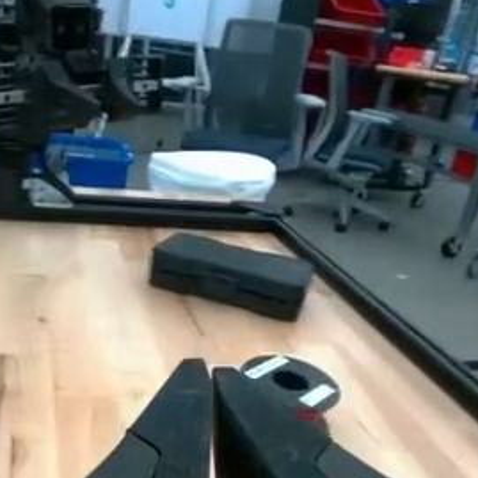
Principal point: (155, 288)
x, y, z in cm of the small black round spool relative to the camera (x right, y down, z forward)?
(9.3, 6.2, 40.4)
